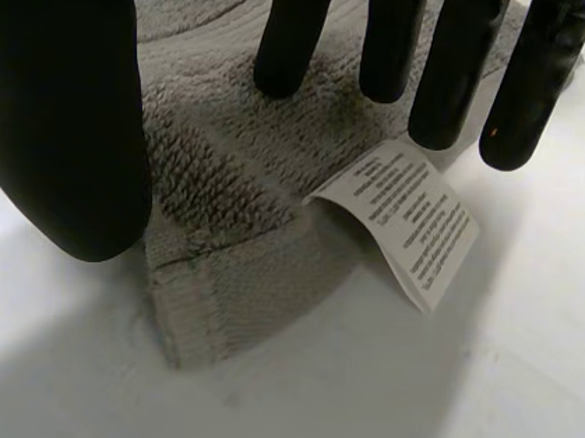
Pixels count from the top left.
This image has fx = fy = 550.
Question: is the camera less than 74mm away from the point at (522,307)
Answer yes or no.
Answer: no

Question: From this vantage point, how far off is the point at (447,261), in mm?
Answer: That's 145mm.

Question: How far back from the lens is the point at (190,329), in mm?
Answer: Depth: 103mm.

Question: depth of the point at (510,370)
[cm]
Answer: Depth: 12.4cm.

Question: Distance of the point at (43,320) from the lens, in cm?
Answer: It's roughly 9.5cm from the lens.

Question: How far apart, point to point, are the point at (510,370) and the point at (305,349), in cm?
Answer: That's roughly 5.0cm.

